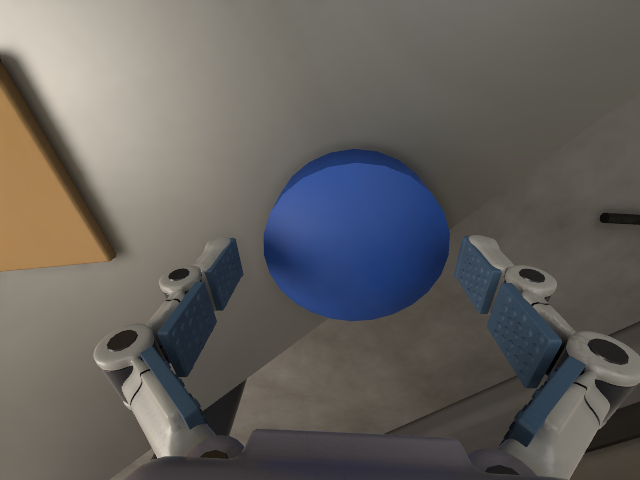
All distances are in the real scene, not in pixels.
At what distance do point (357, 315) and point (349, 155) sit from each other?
83 mm

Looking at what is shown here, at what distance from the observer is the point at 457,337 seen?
126.0 cm

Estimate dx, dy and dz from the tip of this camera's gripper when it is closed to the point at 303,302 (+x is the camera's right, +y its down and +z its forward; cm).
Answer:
(-2.2, 2.7, 1.5)

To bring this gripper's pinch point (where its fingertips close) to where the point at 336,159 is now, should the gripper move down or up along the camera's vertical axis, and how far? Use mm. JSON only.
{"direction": "up", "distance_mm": 46}

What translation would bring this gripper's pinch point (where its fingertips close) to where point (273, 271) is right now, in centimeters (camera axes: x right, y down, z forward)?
(-3.8, 1.0, 1.3)

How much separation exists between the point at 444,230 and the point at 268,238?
86mm

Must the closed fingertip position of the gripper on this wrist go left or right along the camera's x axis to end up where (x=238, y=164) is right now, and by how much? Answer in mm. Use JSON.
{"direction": "left", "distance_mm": 58}

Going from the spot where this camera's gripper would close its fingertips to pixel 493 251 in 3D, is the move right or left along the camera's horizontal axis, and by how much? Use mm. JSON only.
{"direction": "right", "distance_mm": 58}

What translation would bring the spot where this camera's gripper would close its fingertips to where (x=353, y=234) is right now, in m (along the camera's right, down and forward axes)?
(0.002, -0.010, -0.017)

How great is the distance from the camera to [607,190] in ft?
2.938

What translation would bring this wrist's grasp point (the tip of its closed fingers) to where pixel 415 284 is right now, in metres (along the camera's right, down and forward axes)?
(0.035, 0.014, 0.000)

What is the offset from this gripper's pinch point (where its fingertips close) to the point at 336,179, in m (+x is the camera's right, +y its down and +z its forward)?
(-0.005, -0.034, -0.016)

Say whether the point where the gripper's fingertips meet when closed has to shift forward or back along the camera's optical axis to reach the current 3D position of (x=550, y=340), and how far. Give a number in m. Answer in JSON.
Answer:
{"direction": "back", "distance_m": 0.062}

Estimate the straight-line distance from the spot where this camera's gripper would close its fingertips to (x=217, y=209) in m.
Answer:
0.085

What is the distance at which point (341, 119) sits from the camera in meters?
0.141

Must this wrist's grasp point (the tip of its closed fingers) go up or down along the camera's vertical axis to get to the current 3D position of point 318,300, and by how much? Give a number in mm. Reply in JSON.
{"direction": "down", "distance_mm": 24}

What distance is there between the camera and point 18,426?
32.9 cm

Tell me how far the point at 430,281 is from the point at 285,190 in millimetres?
88

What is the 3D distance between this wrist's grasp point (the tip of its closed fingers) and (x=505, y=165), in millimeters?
96

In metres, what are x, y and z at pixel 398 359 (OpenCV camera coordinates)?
(0.379, 0.577, 1.359)
